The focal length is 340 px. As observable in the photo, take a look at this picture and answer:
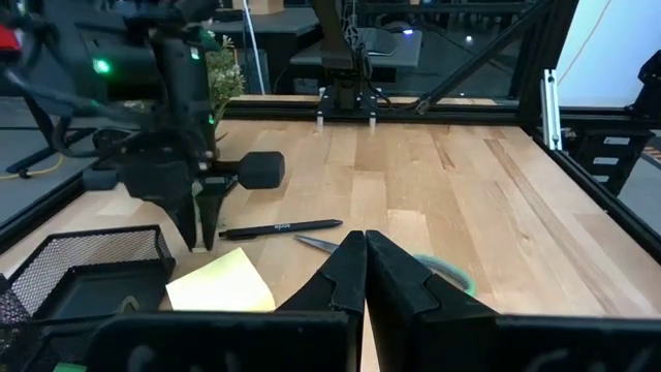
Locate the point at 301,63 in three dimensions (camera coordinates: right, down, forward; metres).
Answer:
(-0.091, -0.352, 0.935)

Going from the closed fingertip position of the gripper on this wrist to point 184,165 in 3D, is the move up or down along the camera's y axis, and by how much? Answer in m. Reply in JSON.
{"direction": "up", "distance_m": 0.038}

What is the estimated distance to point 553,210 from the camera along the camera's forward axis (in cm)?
43.0

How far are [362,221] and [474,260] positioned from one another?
0.440 feet

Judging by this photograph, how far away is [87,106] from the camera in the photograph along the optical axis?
22.4 cm

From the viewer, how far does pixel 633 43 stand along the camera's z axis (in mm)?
2329

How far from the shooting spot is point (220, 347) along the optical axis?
0.04 meters

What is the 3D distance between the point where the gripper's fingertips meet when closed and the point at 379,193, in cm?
36.0

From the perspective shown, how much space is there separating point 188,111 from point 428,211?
0.30 meters

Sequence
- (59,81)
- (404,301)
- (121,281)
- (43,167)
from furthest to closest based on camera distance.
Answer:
(43,167), (121,281), (59,81), (404,301)

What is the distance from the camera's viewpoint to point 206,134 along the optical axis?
309 mm

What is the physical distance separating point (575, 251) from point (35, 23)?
0.51 m

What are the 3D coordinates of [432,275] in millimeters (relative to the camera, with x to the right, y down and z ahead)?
(22, 19, 73)

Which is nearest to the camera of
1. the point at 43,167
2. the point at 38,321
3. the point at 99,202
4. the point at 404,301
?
the point at 404,301

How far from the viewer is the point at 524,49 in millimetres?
630

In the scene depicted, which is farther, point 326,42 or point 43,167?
point 43,167

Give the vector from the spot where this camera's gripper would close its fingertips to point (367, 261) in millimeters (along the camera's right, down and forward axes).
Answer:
(-2, -1, -28)

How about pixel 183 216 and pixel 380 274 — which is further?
pixel 183 216

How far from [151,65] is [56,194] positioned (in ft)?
1.04

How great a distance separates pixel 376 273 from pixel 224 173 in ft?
0.88

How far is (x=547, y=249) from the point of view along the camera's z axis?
36.7 centimetres

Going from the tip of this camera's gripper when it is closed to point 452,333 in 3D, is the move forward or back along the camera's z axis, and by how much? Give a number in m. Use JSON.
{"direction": "back", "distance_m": 0.066}

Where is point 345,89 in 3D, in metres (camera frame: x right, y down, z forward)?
(0.024, -0.201, 0.673)

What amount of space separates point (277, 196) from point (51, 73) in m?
0.28

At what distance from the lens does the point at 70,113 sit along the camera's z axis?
224 mm

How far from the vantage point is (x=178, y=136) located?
10.83 inches

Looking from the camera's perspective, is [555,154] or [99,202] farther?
[555,154]
